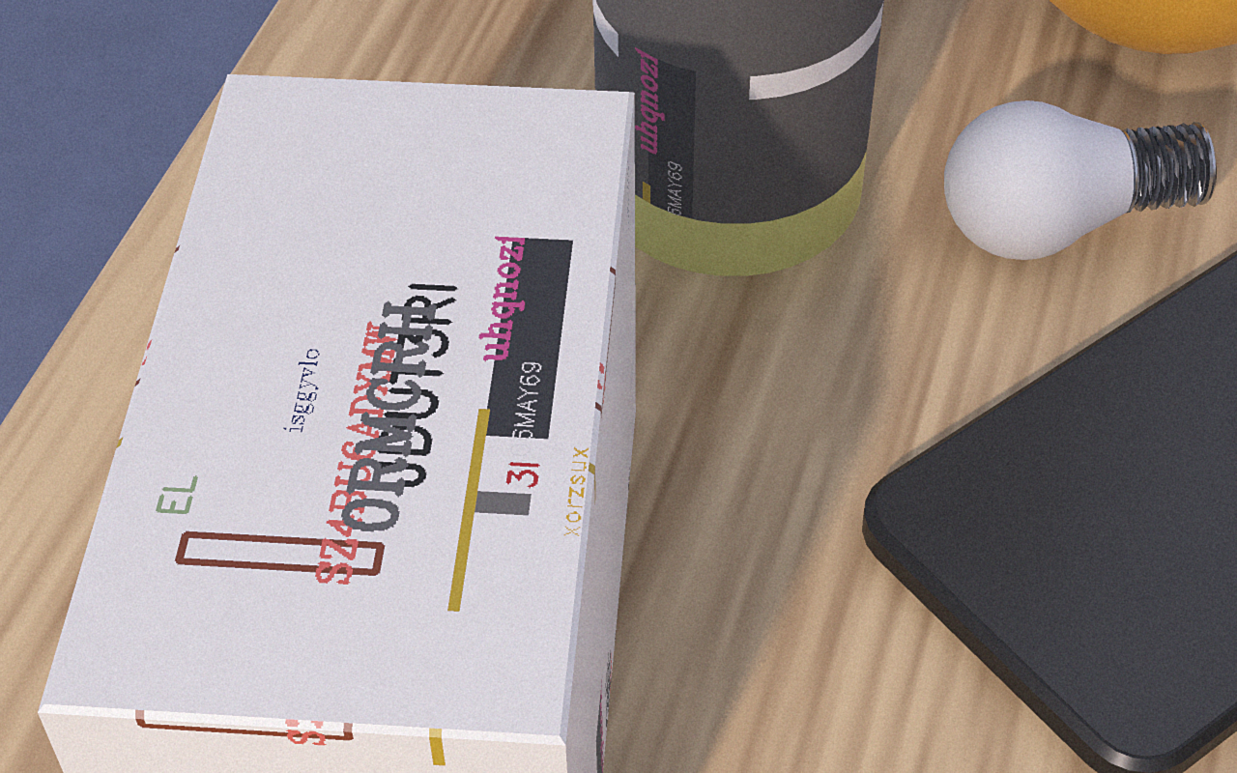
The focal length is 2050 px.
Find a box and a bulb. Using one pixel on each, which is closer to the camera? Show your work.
Box: at (371, 446), depth ≈ 28.0 cm
Bulb: at (1066, 176), depth ≈ 39.2 cm
Compare the depths: 28.0 < 39.2
Closer to the camera: box
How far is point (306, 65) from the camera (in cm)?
45.5
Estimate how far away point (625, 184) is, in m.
0.317
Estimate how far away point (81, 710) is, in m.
0.254
